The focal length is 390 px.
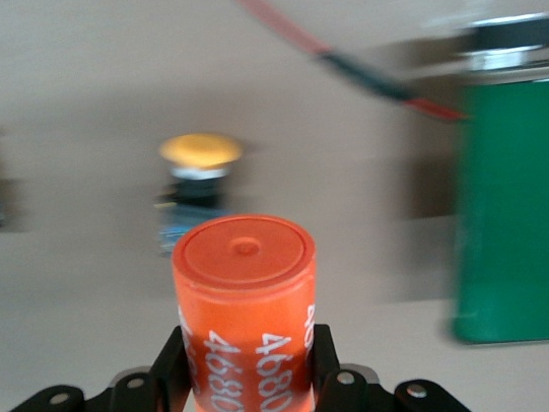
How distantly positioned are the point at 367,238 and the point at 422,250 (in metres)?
0.041

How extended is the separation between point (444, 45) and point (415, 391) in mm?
198

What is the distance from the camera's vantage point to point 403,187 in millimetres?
264

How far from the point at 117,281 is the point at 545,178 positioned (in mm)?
285

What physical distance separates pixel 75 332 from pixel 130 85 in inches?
8.24

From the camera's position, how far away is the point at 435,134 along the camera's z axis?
9.79 inches

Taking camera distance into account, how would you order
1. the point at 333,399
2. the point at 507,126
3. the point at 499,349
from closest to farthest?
1. the point at 333,399
2. the point at 507,126
3. the point at 499,349

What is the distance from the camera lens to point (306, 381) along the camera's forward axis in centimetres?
13.3

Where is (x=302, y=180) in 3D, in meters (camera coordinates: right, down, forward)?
(0.019, -0.018, 0.265)

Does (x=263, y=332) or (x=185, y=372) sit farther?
(x=185, y=372)

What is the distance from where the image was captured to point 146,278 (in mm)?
300

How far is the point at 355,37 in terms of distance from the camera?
0.743 ft

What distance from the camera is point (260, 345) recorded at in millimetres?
113

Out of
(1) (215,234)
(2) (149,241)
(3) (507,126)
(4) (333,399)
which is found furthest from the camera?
(2) (149,241)

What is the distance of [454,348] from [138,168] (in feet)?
0.930

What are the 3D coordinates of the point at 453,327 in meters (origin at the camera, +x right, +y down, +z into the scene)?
(0.106, 0.072, 0.234)

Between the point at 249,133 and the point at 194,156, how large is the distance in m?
0.043

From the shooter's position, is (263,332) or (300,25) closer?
(263,332)

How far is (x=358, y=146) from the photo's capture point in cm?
25.4

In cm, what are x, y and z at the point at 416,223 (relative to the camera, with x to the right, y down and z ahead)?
(10.0, 1.2, 27.5)

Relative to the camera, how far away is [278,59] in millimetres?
233

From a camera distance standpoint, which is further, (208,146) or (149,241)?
(149,241)

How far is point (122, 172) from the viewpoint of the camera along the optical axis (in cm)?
26.6
